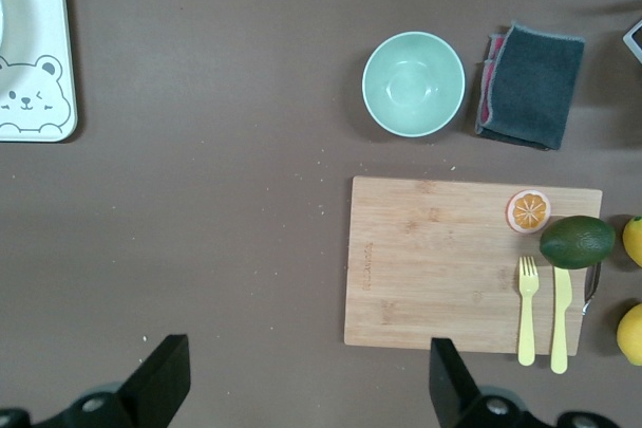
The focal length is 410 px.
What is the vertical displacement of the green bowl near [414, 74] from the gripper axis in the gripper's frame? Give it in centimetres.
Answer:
17.2 up
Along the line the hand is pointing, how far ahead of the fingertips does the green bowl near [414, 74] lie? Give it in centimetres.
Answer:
36.3
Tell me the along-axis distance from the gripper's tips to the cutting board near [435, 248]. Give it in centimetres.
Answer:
37.9
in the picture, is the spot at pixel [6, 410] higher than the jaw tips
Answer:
no
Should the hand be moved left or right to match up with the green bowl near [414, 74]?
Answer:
right
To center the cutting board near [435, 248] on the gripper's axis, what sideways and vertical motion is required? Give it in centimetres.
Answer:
14.2 right, then 5.2 down
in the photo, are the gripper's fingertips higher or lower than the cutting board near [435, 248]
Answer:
lower
